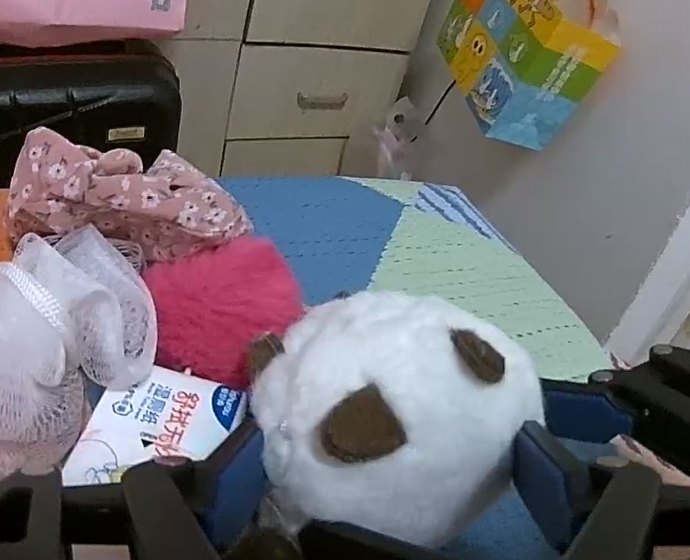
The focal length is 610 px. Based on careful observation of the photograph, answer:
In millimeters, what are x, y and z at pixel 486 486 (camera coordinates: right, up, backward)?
(34, -51, -142)

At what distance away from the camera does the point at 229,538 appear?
0.109 meters

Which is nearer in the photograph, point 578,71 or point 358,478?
point 358,478

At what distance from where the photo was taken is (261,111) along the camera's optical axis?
1.077 m

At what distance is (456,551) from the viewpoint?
0.594 feet

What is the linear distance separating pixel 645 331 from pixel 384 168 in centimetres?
55.9

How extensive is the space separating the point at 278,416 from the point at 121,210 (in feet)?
0.294

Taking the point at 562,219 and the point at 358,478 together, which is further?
the point at 562,219

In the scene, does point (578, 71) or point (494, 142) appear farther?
point (494, 142)

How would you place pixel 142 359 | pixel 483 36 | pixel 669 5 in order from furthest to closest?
pixel 483 36 > pixel 669 5 > pixel 142 359

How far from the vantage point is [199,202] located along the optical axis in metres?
0.214

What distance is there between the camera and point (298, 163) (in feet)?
3.918

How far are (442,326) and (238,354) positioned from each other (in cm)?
7.1

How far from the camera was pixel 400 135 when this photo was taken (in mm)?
1145

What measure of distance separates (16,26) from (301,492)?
73.7 centimetres

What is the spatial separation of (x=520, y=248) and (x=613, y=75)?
0.311m

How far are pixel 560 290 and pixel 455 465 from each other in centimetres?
77.2

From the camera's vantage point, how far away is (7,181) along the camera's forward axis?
26.96 inches

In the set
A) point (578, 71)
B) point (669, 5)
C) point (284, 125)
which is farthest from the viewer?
point (284, 125)

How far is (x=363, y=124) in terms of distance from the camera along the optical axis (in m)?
1.194

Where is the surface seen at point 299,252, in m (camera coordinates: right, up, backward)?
(-0.021, 0.013, -0.287)

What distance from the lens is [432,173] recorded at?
3.711 ft

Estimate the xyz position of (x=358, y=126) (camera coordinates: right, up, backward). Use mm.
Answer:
(26, 305, -1194)
